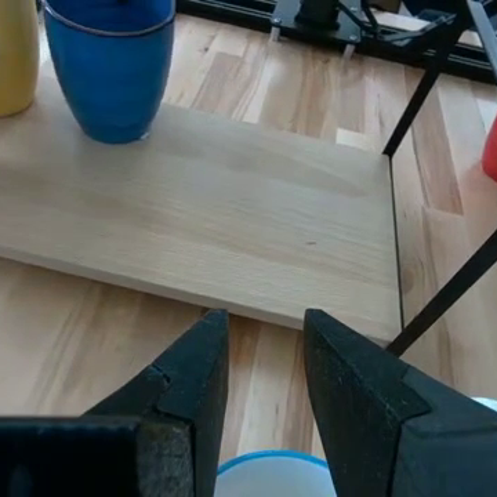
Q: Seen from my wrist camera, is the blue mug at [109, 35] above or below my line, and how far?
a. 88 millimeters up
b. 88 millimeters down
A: a
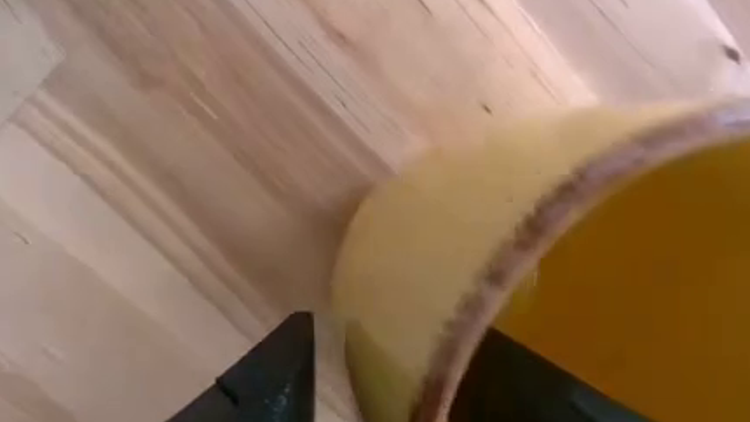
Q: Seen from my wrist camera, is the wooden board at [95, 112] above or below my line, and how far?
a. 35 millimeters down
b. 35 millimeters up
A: b
